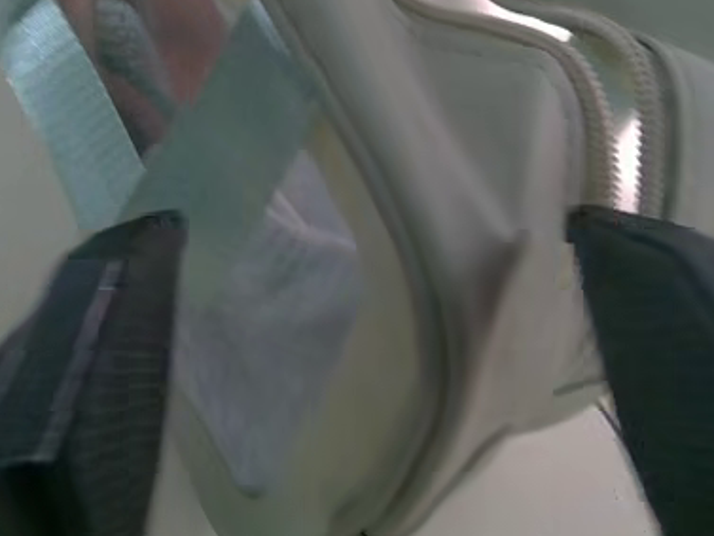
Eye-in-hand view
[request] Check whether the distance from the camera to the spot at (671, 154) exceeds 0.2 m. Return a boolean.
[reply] false
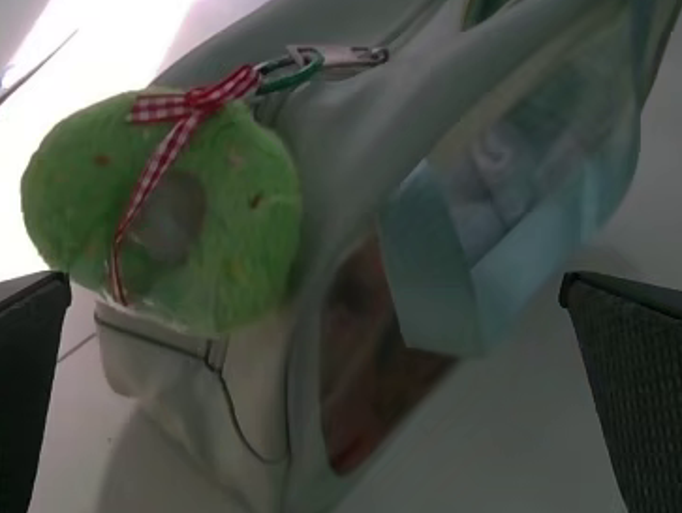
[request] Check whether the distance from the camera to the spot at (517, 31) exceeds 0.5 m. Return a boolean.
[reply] false
